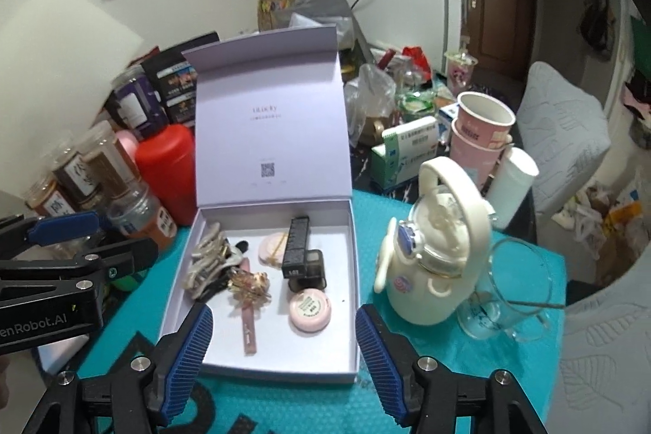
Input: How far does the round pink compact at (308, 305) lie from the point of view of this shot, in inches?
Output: 12.3in.
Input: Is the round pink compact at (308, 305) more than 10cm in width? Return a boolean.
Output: False
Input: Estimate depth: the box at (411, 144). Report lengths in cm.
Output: 37.7cm.
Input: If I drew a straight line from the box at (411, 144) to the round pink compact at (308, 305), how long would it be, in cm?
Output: 28.2cm.
